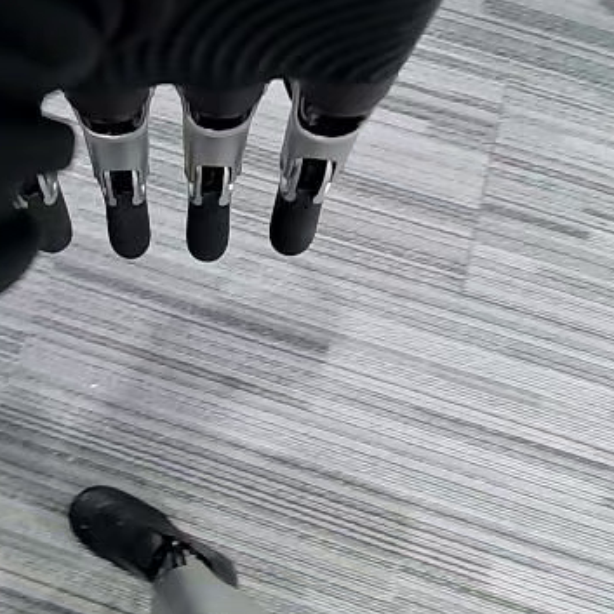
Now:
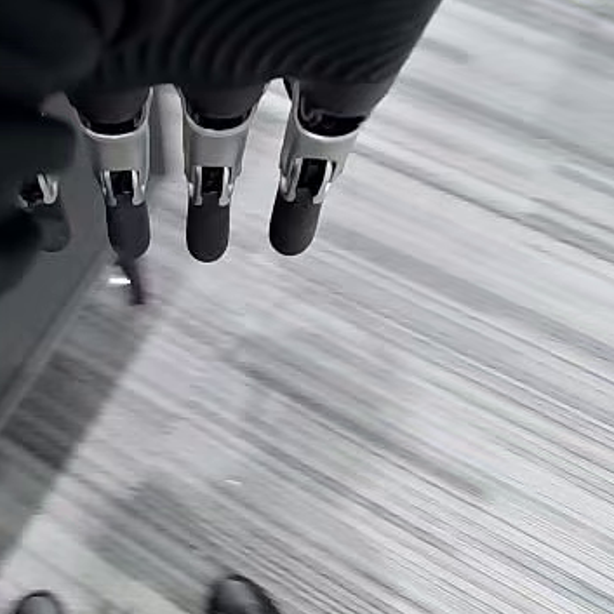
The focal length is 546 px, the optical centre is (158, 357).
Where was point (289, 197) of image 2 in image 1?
on the gripper
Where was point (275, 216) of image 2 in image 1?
on the gripper
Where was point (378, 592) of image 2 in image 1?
[243, 456]
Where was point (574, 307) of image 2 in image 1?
[385, 156]
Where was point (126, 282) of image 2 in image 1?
out of view
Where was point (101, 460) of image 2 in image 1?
out of view
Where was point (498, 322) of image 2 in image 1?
hidden
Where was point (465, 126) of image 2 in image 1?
hidden
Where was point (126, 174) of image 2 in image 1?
on the gripper
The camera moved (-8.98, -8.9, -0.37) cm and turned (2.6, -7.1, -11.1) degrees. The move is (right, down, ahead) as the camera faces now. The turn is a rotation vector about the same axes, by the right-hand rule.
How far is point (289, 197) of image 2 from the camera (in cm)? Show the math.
Same point in image 1: it moves with the camera, so can't triangulate
Depth ≈ 16.4 cm
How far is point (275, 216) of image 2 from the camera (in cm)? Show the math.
Same point in image 1: it moves with the camera, so can't triangulate
Depth ≈ 17.9 cm
